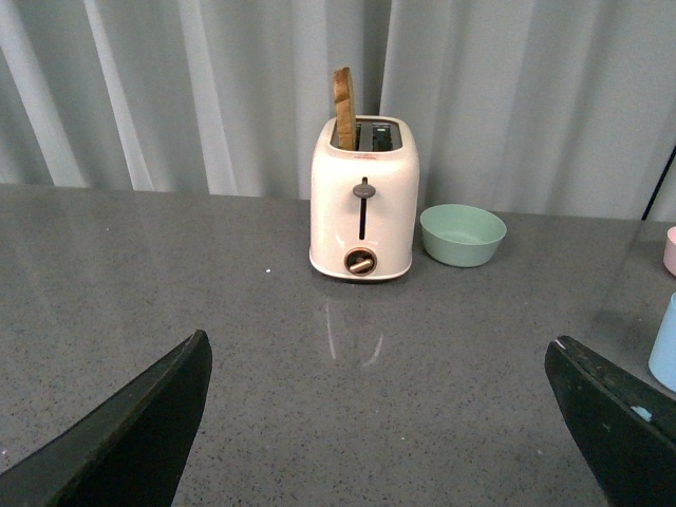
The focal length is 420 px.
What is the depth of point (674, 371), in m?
0.394
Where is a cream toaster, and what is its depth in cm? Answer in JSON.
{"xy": [364, 187], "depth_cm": 45.1}
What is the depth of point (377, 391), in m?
0.399
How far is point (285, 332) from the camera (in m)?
0.470
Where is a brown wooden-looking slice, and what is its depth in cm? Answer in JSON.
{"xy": [343, 99], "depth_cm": 50.3}
